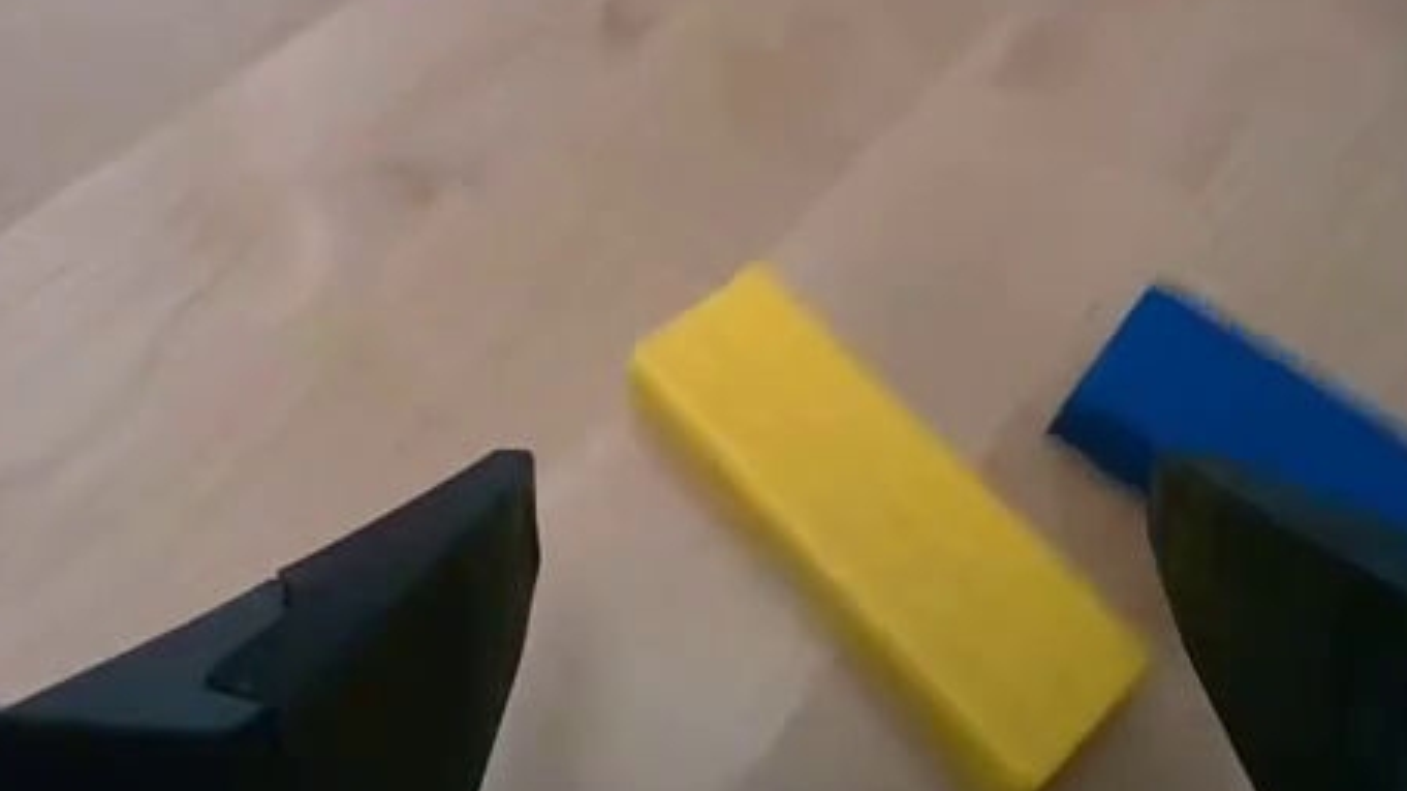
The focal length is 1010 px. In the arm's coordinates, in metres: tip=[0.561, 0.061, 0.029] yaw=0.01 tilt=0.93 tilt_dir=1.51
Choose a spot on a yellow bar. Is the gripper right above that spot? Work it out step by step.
Yellow bar: pixel (887, 535)
Where the gripper would land: (815, 555)
Offset right in the image ≈ 0.009 m
Offset up in the image ≈ 0.003 m
Image right, in the arm's axes = (cos(yaw), sin(yaw)) = (cos(0.01), sin(0.01)) = (1.000, 0.010)
Image up, in the arm's axes = (-sin(yaw), cos(yaw)) = (-0.010, 1.000)
Move = offset right * image right + offset up * image up = 0.009 * (1.000, 0.010) + 0.003 * (-0.010, 1.000) = (0.009, 0.003) m
Target = tip + move = (0.561, 0.061) + (0.009, 0.003) = (0.570, 0.064) m
Distance to move = sqrt(0.009^2 + 0.003^2) = 0.009 m
Lined up (within 0.02 m)? 0.009 < 0.02, so yes
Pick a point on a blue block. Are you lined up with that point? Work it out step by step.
Blue block: pixel (1293, 435)
Where the gripper would land: (815, 555)
Offset right in the image ≈ 0.064 m
Offset up in the image ≈ 0.017 m
Image right, in the arm's axes = (cos(yaw), sin(yaw)) = (cos(0.01), sin(0.01)) = (1.000, 0.010)
Image up, in the arm's axes = (-sin(yaw), cos(yaw)) = (-0.010, 1.000)
Move = offset right * image right + offset up * image up = 0.064 * (1.000, 0.010) + 0.017 * (-0.010, 1.000) = (0.064, 0.018) m
Target = tip + move = (0.561, 0.061) + (0.064, 0.018) = (0.625, 0.079) m
Distance to move = sqrt(0.064^2 + 0.018^2) = 0.066 m
Lined up (within 0.02 m)? 0.066 >= 0.02, so no
